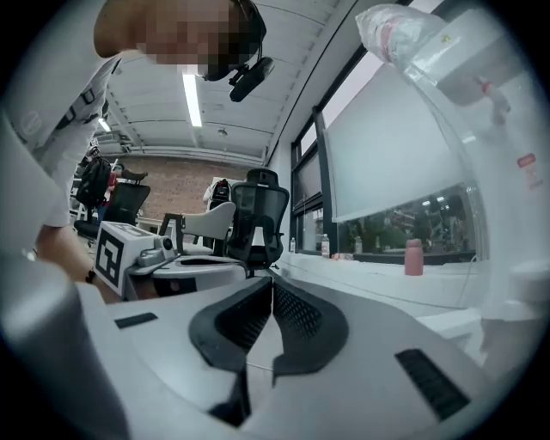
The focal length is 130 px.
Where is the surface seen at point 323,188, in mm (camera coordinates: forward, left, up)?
(1414, -595, 303)

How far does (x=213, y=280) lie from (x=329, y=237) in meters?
1.27

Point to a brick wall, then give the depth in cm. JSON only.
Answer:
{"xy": [176, 186], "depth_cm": 292.0}

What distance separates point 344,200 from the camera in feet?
3.93

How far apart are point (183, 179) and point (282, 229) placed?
9.539 feet

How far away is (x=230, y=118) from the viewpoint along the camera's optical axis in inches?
91.90

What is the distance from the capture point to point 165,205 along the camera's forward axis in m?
2.75

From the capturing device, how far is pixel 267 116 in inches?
90.18

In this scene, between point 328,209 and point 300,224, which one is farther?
point 300,224

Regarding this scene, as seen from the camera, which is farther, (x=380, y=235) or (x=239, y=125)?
(x=239, y=125)

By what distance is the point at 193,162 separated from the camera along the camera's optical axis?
3.16 meters

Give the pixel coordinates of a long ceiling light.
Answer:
(191, 100)

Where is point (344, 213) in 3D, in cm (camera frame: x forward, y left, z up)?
(118.2, -71.5, 1.4)

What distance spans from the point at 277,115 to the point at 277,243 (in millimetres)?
2510

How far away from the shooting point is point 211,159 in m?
3.20

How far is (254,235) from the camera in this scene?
1.04 meters

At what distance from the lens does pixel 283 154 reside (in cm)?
253.1

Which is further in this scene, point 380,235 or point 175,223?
point 380,235

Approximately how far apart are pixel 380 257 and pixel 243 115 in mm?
3128
